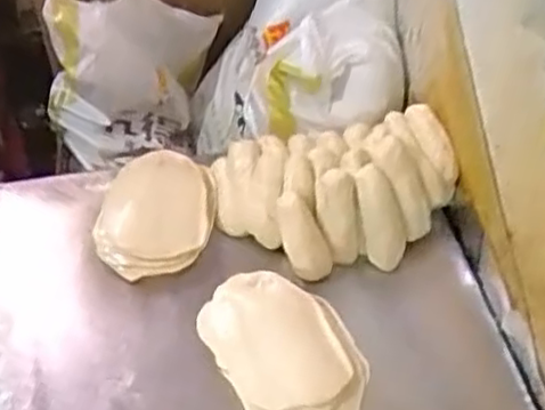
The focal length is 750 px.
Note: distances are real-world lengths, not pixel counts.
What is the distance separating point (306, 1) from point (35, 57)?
0.908 meters

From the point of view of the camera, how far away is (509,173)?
34.60 inches

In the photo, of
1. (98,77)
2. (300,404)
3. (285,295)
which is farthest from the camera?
(98,77)

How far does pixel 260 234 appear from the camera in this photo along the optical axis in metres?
0.958

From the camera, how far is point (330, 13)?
1.100m

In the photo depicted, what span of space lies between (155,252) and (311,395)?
26.3cm

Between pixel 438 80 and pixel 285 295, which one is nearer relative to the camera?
pixel 285 295

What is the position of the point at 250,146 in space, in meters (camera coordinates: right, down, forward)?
(-0.031, -0.075, 1.003)

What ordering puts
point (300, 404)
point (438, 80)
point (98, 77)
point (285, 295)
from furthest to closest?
point (98, 77) → point (438, 80) → point (285, 295) → point (300, 404)

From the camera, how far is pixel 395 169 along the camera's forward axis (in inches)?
38.23

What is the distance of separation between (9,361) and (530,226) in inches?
23.78

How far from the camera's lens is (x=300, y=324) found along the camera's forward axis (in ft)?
2.858

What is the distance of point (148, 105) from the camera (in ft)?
4.168

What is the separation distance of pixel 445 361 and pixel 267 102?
0.444 m

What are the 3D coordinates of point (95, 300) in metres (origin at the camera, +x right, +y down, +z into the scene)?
(-0.224, 0.121, 0.932)

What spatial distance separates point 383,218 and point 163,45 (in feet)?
1.907

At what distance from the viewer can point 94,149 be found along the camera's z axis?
1283 mm

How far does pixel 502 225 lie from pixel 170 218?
0.393 meters

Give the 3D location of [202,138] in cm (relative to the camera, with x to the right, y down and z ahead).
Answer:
(-12.9, -11.9, 138.2)

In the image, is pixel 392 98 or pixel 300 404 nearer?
pixel 300 404

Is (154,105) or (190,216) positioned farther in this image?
(154,105)

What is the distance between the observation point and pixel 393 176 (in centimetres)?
97.4

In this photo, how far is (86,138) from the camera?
1.281m
